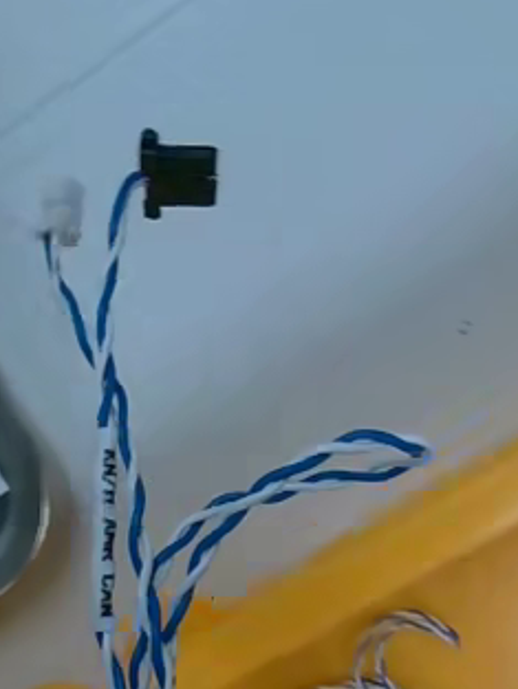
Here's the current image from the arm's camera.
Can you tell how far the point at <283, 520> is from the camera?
Roughly 30.3 centimetres.
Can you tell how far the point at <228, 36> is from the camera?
Roughly 28.7 centimetres.
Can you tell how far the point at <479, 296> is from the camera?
Roughly 29.8 centimetres.
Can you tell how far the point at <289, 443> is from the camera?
Roughly 30.0 centimetres.
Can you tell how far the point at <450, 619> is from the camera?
Roughly 30.4 centimetres.
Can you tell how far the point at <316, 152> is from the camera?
Roughly 29.2 centimetres.
